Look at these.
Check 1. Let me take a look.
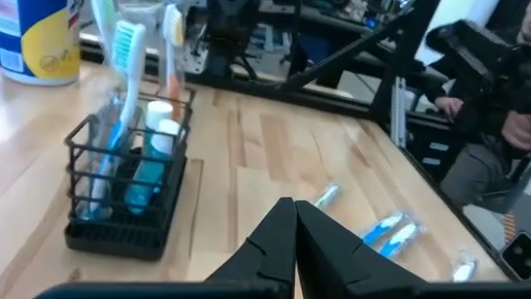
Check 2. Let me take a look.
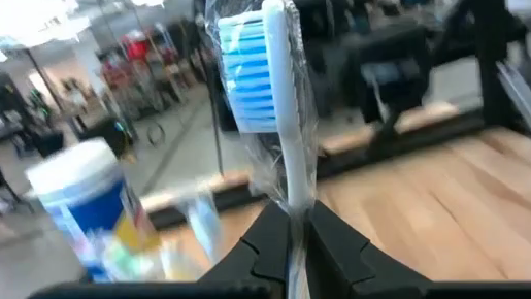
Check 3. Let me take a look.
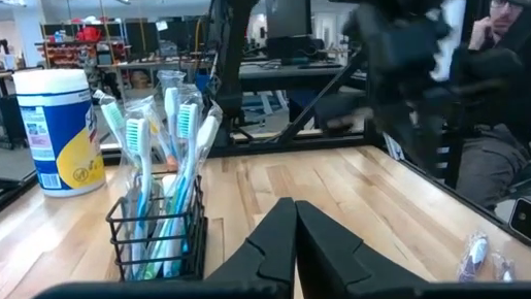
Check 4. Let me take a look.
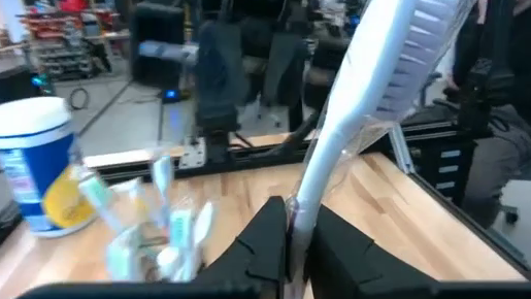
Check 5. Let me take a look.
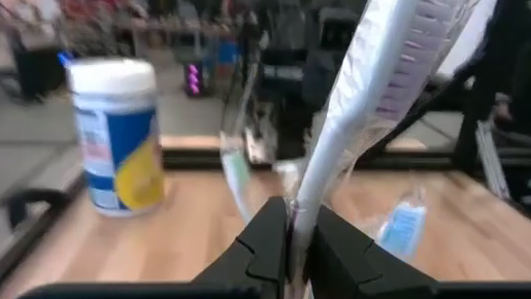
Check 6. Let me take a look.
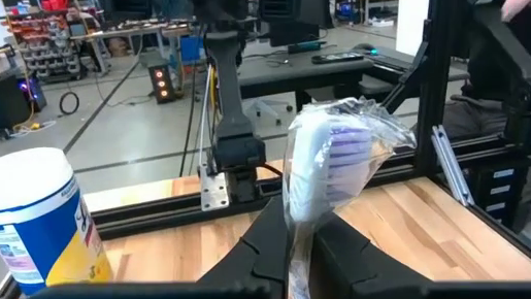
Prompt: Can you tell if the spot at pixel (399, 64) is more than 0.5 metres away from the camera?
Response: Yes

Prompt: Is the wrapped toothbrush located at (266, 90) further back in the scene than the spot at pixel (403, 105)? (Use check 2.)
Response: No

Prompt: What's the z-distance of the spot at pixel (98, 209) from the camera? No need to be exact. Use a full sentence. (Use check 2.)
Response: The spot at pixel (98, 209) appears at a camera distance of 0.46 metres.

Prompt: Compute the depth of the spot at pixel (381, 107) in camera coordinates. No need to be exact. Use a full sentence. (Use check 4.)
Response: The distance between the lens and the spot at pixel (381, 107) is 0.08 metres.

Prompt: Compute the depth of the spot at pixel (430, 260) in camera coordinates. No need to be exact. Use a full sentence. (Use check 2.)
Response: Along the camera's viewing axis, the spot at pixel (430, 260) is 0.38 metres out.

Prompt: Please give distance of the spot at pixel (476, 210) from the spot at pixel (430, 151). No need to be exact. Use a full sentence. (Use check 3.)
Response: Taking depth into account, the spot at pixel (476, 210) and the spot at pixel (430, 151) are 0.25 metres apart.

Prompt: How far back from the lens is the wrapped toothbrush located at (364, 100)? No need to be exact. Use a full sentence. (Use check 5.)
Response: The photo places the wrapped toothbrush located at (364, 100) at a depth of 0.07 metres.

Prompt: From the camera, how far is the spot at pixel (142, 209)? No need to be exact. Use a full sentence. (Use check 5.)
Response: The spot at pixel (142, 209) sits 0.52 metres from the camera.

